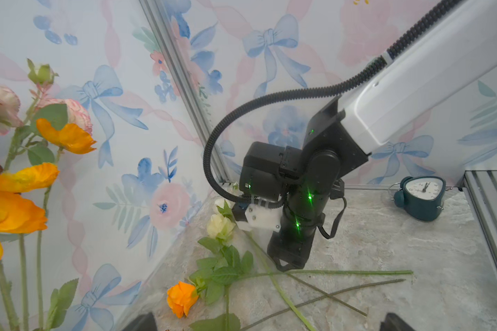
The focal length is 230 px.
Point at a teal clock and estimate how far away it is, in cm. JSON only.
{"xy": [417, 197], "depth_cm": 49.1}
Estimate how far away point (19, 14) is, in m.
0.378
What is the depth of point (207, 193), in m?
0.798
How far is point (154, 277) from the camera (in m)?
0.589
